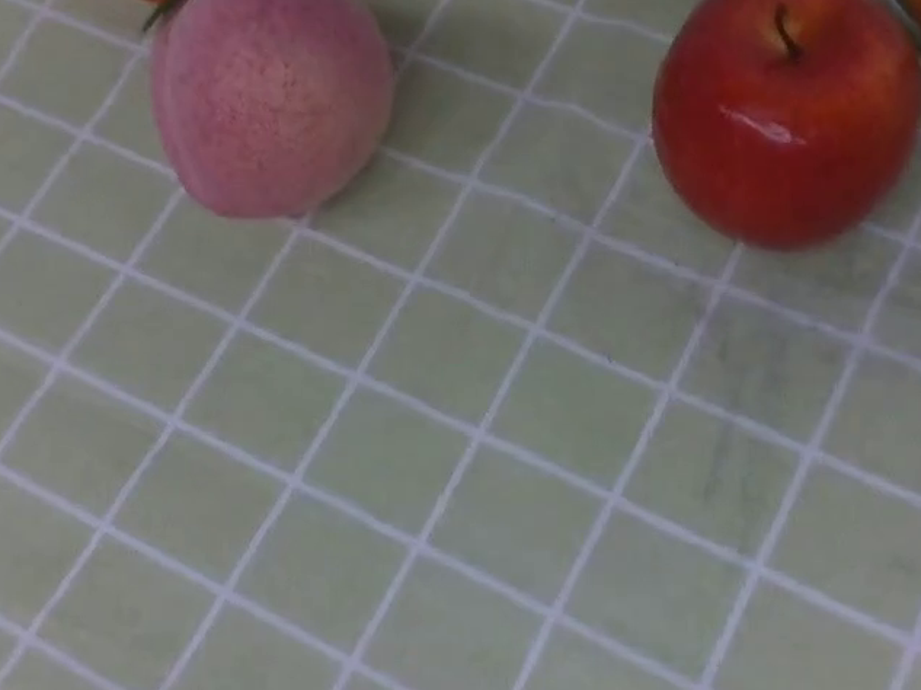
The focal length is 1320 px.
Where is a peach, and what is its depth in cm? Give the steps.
Position in the image: (272, 58)
Edge pixels: (152, 92), (392, 92)
Size in pixels = 392 - 152 = 240 px
Actual size ≈ 7.6 cm
Distance = focal length * actual size / size in pixels = 1320 * 7.6 / 240 = 41.8 cm
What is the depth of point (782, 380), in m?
0.415
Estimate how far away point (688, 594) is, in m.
0.391
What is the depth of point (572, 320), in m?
0.433
